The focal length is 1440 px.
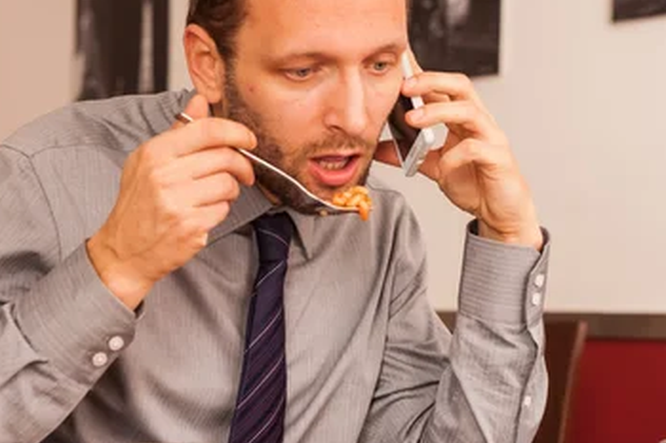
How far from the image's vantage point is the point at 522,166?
3.81 m

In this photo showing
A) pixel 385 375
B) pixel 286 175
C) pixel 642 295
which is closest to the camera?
pixel 286 175

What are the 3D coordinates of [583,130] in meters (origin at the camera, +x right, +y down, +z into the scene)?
(0.63, -0.23, 3.67)

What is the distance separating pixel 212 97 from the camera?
1.81 m

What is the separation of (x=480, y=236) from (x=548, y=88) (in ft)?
6.99

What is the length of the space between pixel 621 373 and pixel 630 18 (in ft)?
2.91

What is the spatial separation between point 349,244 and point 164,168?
526 millimetres

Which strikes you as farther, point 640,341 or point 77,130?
point 640,341

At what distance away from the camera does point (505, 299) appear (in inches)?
65.9

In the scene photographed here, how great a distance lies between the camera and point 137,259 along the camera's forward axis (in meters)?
1.39

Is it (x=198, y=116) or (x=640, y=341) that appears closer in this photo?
(x=198, y=116)

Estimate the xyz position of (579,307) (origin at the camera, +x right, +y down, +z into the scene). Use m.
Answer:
(0.63, 0.22, 3.67)

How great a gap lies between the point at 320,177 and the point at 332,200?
0.12 feet

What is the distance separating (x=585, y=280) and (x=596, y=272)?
43mm

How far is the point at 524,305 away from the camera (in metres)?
1.67

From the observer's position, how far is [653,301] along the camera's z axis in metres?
3.52

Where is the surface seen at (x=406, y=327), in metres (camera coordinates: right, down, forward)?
(0.10, 0.14, 1.90)

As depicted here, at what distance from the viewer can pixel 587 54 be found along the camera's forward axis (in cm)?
369

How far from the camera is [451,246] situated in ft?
13.1

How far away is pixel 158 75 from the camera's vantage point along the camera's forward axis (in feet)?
15.8

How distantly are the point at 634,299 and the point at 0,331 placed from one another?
2414 mm

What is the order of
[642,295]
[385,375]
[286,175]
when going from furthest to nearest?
[642,295] → [385,375] → [286,175]
